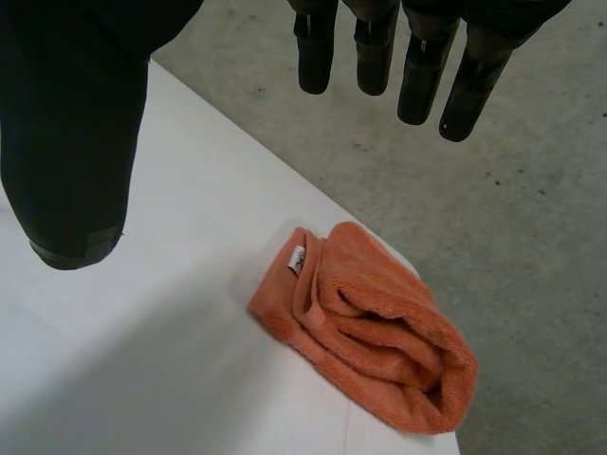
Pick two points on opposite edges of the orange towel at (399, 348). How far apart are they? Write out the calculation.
Actual size ≈ 22.3 cm
Edge pixels: (280, 251), (469, 405)
Size in the image = √((469 − 280)² + (405 − 251)²) = 244 px
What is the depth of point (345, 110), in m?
0.656
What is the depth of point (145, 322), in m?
0.240
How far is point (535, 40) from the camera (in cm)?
56.4
